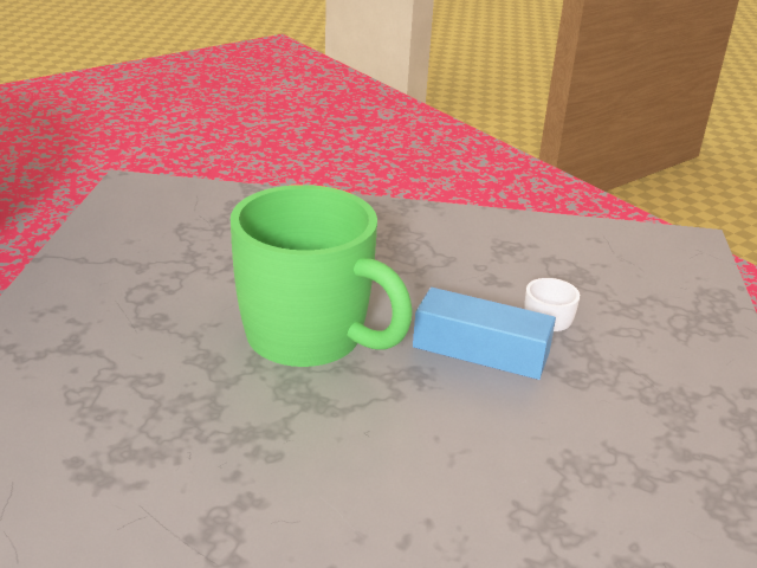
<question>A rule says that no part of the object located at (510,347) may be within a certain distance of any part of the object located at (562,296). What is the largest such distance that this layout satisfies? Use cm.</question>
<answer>2.0cm.</answer>
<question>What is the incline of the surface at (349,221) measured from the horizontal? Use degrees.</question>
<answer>89 deg.</answer>
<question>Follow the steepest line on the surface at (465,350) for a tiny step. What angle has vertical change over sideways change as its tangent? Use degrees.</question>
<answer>90 deg.</answer>
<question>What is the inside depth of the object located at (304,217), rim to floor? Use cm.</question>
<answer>7.1cm.</answer>
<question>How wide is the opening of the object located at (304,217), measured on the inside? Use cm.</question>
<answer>6.7cm.</answer>
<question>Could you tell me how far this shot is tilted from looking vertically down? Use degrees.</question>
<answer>58 deg.</answer>
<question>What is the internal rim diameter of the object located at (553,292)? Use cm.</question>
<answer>2.7cm.</answer>
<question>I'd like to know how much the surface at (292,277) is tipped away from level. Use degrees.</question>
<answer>89 deg.</answer>
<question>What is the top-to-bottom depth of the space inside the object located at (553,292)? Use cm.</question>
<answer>1.4cm.</answer>
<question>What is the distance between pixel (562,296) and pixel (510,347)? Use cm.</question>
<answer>7.6cm.</answer>
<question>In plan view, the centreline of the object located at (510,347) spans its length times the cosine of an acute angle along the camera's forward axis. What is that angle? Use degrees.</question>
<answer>71 deg.</answer>
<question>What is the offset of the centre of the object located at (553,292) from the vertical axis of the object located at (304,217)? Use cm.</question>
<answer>14.5cm.</answer>
